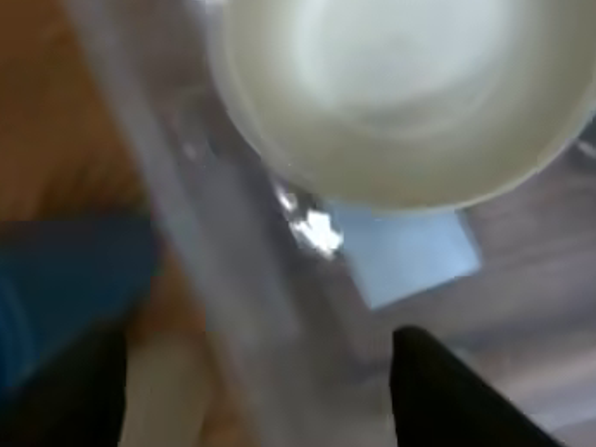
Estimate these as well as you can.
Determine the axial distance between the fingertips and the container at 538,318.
around 7 inches
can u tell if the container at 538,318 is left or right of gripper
right
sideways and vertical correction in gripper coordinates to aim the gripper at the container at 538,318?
right by 6 inches; down by 7 inches
